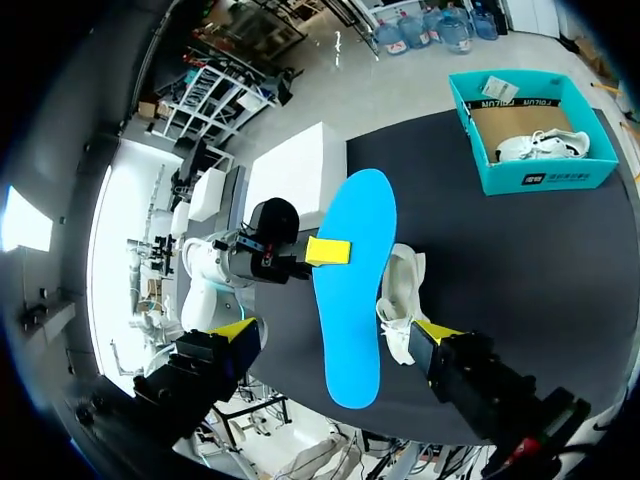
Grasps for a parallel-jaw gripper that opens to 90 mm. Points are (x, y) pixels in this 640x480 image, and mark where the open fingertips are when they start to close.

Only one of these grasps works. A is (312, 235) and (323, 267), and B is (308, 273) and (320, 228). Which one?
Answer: B

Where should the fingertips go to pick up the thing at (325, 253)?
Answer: [[316, 279], [319, 223]]

